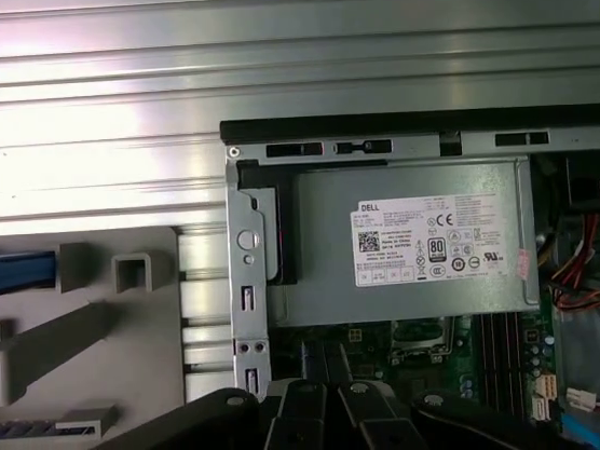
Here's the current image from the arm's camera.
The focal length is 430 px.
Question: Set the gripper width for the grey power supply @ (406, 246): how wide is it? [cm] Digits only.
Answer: 7.6

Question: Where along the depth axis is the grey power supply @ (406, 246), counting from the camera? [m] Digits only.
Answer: 0.214

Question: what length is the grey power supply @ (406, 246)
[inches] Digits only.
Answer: 4.7

